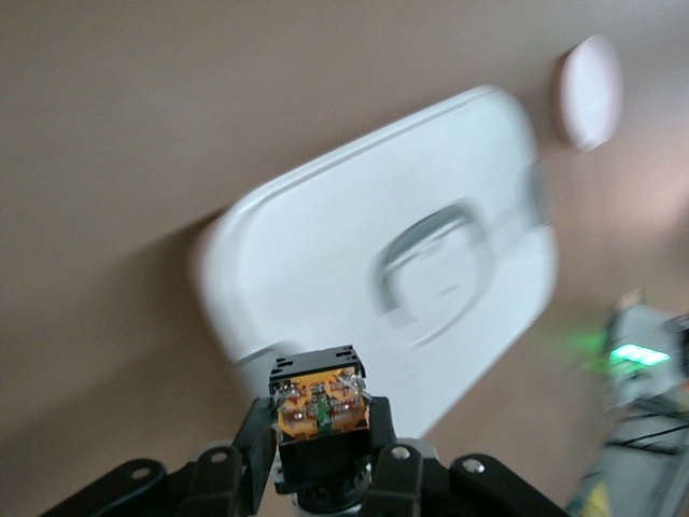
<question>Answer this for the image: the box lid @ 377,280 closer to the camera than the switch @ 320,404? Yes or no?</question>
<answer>No.</answer>
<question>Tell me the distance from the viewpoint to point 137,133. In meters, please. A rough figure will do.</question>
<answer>0.35 meters.</answer>
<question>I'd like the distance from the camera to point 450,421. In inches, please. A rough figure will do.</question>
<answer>24 inches.</answer>
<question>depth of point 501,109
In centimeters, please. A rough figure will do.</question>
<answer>39 centimeters.</answer>
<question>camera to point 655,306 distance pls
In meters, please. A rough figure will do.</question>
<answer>1.00 meters.</answer>
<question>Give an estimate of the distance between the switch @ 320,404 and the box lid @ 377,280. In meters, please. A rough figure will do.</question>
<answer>0.17 meters.</answer>
